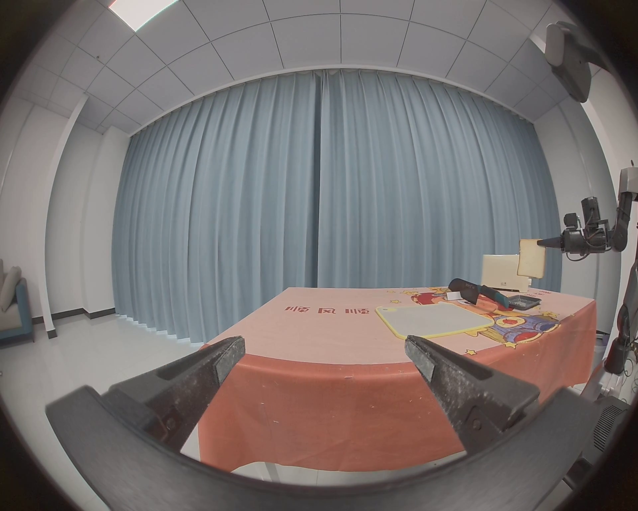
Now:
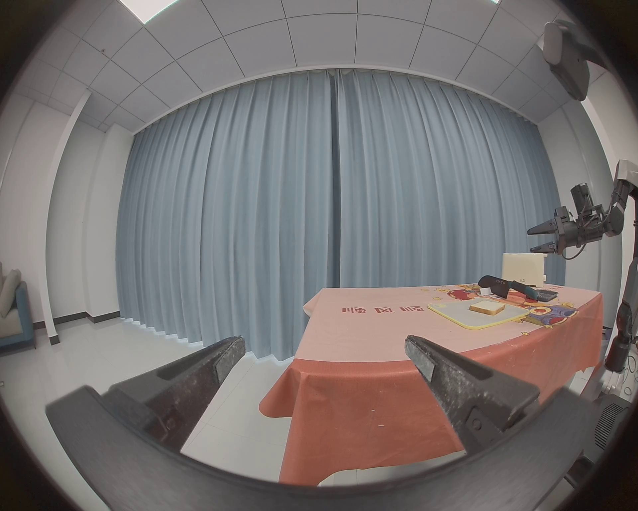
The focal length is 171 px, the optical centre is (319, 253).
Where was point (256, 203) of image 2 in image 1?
[239, 204]
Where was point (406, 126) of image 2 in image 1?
[390, 125]
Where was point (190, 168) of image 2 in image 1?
[181, 170]
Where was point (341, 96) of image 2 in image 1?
[325, 97]
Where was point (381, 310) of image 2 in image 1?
[325, 311]
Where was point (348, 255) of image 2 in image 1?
[326, 256]
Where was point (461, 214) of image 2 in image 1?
[446, 214]
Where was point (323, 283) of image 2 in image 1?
[301, 283]
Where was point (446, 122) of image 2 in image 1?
[434, 120]
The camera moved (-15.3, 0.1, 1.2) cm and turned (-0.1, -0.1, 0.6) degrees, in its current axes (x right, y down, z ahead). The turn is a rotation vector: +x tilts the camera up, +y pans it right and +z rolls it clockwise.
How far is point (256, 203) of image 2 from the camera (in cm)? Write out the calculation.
Match in image 1: (239, 204)
Lens distortion: too large to triangulate
Estimated depth ≈ 128.9 cm
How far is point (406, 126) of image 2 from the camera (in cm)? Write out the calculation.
Match in image 1: (390, 125)
Lens distortion: too large to triangulate
Estimated depth ≈ 118.4 cm
